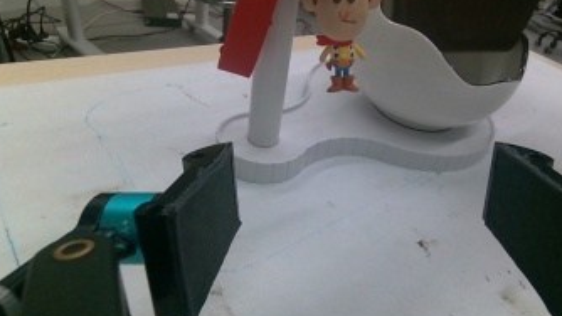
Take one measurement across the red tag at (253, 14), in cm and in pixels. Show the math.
True size ≈ 1.7 cm
Edges: (234, 9), (271, 20)
Apparent size = √((271 - 234)² + (20 - 9)²) = 39 px
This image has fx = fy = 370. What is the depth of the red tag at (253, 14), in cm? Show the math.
Distance from the camera = focal length × true size / apparent size = 370 × 1.7 / 39 = 16.1 cm
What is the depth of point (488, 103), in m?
0.25
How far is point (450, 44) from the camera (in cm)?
27.5
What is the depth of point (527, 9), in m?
0.26
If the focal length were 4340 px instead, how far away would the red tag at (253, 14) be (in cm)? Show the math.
Distance from the camera = focal length × true size / apparent size = 4340 × 1.7 / 39 = 189.2 cm
